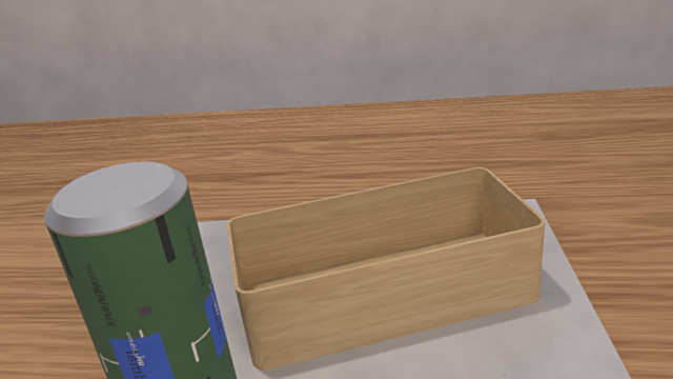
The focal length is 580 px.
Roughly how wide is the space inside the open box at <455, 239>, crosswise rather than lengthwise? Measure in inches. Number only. 3
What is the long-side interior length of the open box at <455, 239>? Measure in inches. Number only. 7
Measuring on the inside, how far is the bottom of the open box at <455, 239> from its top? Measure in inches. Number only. 2
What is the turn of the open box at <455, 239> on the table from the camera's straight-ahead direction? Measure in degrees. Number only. 80
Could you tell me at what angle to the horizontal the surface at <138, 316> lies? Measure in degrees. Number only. 90
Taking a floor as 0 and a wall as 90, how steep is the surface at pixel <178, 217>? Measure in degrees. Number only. 90
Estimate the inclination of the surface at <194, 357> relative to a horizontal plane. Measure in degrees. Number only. 90
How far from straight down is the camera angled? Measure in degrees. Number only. 62
